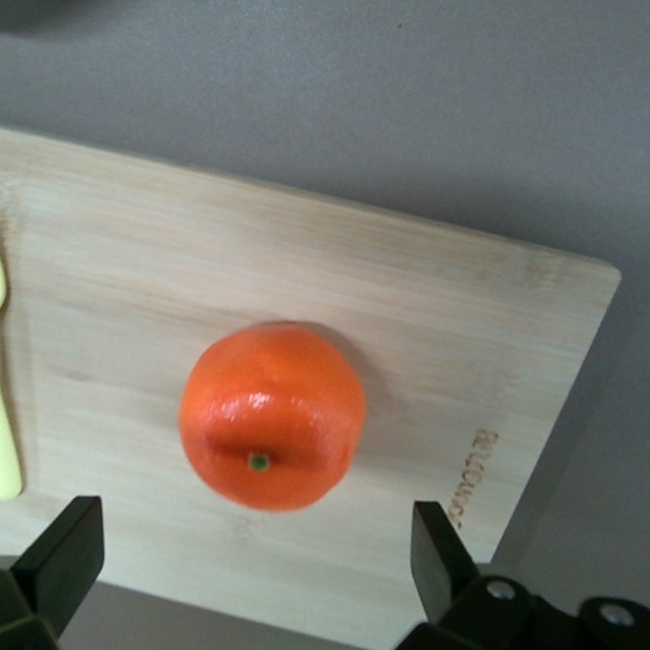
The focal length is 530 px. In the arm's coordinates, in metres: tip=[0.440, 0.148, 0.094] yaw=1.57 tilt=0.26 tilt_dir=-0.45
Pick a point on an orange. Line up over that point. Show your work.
Orange: at (271, 412)
Spot straight below the gripper: (273, 468)
Offset right in the image ≈ 0.000 m
Offset up in the image ≈ 0.023 m
Image right, in the arm's axes = (cos(yaw), sin(yaw)) = (cos(1.57), sin(1.57)) = (0.001, 1.000)
Image up, in the arm's axes = (-sin(yaw), cos(yaw)) = (-1.000, 0.001)
Move = offset right · image right + offset up · image up = 0.000 · (0.001, 1.000) + 0.023 · (-1.000, 0.001) = (-0.023, 0.000) m
Goal = tip + move = (0.440, 0.148) + (-0.023, 0.000) = (0.417, 0.148) m
Distance to move = √((-0.023)² + 0.000²) = 0.023 m
Already lined up (within 0.02 m)? 0.023 ≥ 0.02, so no
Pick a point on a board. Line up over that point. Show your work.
Board: at (260, 256)
Spot straight below the gripper: (273, 468)
Offset right in the image ≈ -0.011 m
Offset up in the image ≈ 0.070 m
Image right, in the arm's axes = (cos(yaw), sin(yaw)) = (cos(1.57), sin(1.57)) = (0.001, 1.000)
Image up, in the arm's axes = (-sin(yaw), cos(yaw)) = (-1.000, 0.001)
Move = offset right · image right + offset up · image up = -0.011 · (0.001, 1.000) + 0.070 · (-1.000, 0.001) = (-0.070, -0.011) m
Goal = tip + move = (0.440, 0.148) + (-0.070, -0.011) = (0.370, 0.137) m
Distance to move = √((-0.070)² + (-0.011)²) = 0.071 m
Already lined up (within 0.02 m)? 0.071 ≥ 0.02, so no
